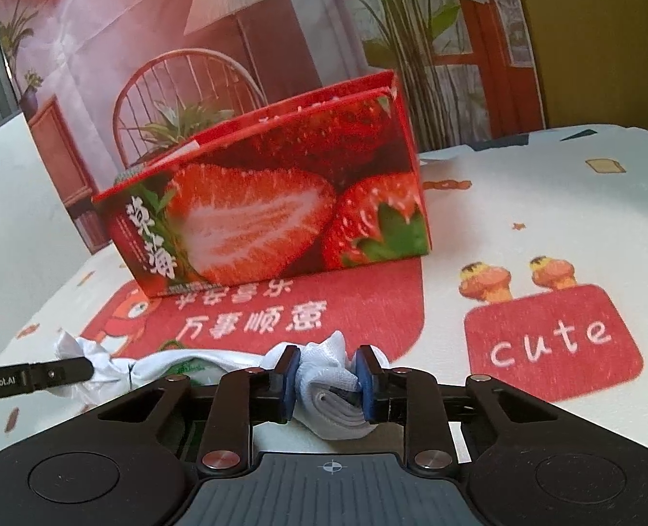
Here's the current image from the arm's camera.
The camera sees the spot at pixel (261, 88) at a depth of 0.613 m.
The camera sees the spot at pixel (588, 507) at a depth of 0.035 m.
The camera sees the spot at pixel (475, 274) at a depth of 0.230 m.
The camera sees the spot at pixel (332, 402) at a depth of 0.114 m.
